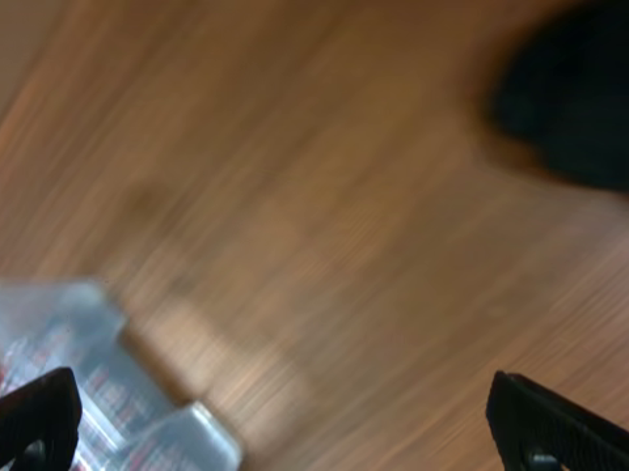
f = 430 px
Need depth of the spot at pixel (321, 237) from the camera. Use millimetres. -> Its depth is about 352 millimetres.
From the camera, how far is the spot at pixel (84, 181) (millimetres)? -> I'd say 411 millimetres.
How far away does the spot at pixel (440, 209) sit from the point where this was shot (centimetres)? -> That's 32.8 centimetres.
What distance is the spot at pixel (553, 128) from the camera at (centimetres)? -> Maybe 28.0 centimetres.
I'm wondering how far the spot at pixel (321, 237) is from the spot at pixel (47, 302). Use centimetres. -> Straight line: 24.4 centimetres.
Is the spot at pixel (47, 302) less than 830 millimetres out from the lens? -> yes
